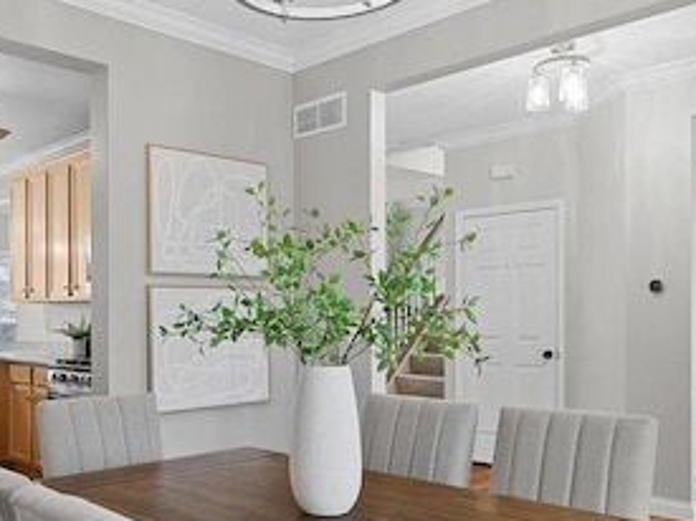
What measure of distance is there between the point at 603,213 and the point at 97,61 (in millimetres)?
3428

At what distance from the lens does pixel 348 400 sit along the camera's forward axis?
1814 mm

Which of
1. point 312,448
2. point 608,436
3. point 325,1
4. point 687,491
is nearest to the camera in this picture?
point 312,448

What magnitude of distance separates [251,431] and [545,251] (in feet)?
9.69

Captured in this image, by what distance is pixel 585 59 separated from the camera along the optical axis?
411cm

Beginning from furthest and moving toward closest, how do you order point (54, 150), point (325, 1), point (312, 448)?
1. point (54, 150)
2. point (325, 1)
3. point (312, 448)

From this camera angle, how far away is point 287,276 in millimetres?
1818

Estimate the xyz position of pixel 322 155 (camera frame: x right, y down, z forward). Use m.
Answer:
(-0.15, -0.55, 4.21)

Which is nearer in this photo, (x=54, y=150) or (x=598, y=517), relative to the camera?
(x=598, y=517)

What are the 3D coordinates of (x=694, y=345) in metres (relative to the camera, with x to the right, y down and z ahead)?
(1.98, 0.51, 4.81)

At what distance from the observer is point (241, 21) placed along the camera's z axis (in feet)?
12.6

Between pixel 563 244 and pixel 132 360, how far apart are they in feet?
11.7

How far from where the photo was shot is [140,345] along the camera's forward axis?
353 centimetres

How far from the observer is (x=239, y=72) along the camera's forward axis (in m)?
4.09

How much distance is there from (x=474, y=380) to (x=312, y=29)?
3.36 m

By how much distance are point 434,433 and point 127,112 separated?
6.82ft

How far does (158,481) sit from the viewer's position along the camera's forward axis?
2.13m

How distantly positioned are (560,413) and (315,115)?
7.77 feet

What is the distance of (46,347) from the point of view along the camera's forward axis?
706cm

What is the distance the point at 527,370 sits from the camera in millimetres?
6050

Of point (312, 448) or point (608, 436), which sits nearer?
point (312, 448)

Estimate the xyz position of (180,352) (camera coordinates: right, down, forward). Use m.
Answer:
(-0.81, 0.45, 3.66)

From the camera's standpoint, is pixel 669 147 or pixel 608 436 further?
pixel 669 147
